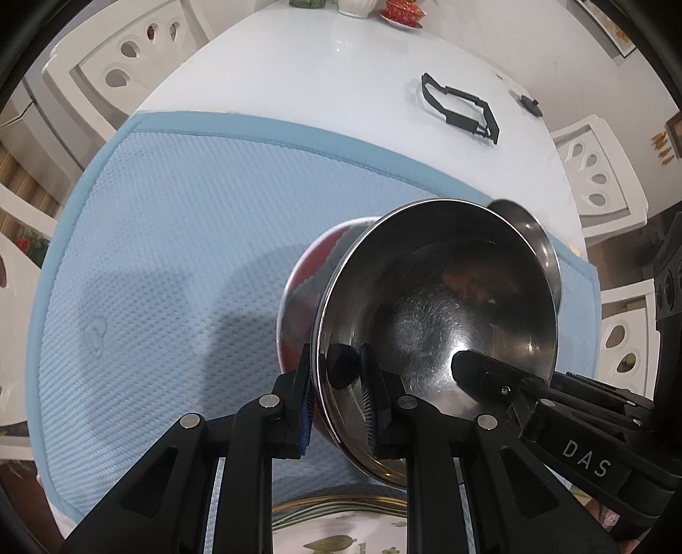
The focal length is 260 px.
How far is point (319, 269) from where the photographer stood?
0.402ft

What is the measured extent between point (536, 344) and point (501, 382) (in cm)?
3.9

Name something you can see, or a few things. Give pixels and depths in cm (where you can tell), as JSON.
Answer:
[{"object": "white table", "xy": [320, 77], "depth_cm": 26.1}, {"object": "blue mat", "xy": [171, 213], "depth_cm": 17.5}, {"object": "leaf-patterned plate", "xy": [341, 529]}]

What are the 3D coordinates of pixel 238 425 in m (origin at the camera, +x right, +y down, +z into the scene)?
(-0.028, 0.039, 0.062)

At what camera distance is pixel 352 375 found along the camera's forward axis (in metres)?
0.111

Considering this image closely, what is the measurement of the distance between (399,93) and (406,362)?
34.5cm

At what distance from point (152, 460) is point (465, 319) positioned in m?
0.149

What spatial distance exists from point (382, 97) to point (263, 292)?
0.285 metres

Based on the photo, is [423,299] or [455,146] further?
[455,146]

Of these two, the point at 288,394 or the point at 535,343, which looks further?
the point at 535,343

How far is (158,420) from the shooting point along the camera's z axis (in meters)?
0.139

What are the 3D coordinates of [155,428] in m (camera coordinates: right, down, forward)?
(-0.136, 0.106, 0.137)

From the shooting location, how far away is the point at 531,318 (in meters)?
0.111

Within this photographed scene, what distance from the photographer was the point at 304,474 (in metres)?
0.153

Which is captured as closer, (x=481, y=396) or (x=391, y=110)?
(x=481, y=396)

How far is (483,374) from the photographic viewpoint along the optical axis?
10.3 centimetres

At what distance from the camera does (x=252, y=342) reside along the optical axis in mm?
170

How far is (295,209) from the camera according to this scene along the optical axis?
0.646ft
